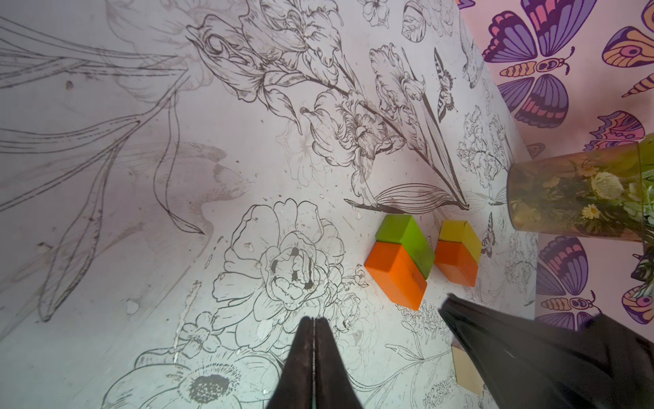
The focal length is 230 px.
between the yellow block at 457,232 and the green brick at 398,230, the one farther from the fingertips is the yellow block.
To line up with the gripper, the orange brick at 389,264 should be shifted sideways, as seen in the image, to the left.
